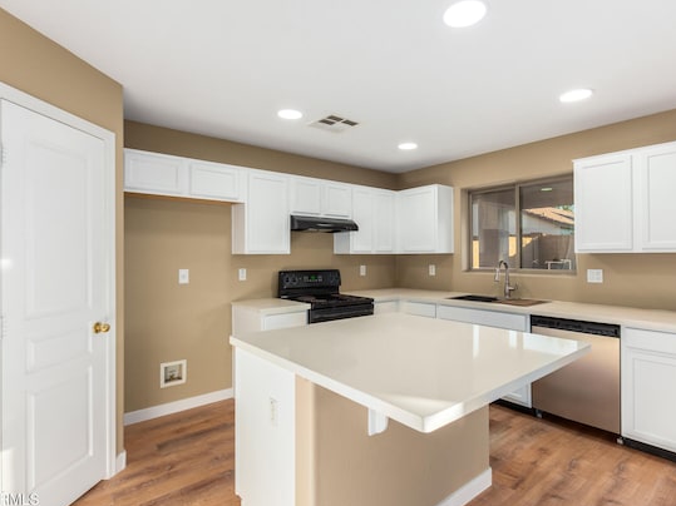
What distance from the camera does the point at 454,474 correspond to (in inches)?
77.4

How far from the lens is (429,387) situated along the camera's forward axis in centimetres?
117

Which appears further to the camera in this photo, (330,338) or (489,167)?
(489,167)

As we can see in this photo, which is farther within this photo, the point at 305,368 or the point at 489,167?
the point at 489,167

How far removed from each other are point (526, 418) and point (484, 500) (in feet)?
4.16

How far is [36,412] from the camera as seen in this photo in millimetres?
1905

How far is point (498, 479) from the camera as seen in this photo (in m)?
2.23

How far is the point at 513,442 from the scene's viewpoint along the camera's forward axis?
8.77ft

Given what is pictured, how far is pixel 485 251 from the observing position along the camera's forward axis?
4311 mm

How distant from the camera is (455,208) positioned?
4.35 m

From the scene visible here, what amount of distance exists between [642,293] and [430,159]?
2364 millimetres

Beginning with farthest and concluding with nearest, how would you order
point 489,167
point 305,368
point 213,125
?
point 489,167
point 213,125
point 305,368

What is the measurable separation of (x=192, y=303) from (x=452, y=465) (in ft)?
8.12

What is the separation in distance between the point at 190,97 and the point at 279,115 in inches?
25.3

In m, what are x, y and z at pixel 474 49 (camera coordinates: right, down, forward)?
(0.72, -1.06, 2.01)

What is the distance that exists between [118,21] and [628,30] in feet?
7.90

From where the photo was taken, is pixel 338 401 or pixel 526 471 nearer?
pixel 338 401

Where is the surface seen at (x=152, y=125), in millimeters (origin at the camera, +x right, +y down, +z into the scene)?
(-1519, -1044, 3254)

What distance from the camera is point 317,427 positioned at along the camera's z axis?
1.46m

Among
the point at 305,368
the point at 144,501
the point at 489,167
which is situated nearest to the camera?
the point at 305,368

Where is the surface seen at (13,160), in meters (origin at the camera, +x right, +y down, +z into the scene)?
(-1.45, -0.41, 1.79)

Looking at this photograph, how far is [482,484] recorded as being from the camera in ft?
6.91

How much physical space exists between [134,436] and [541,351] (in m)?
2.84
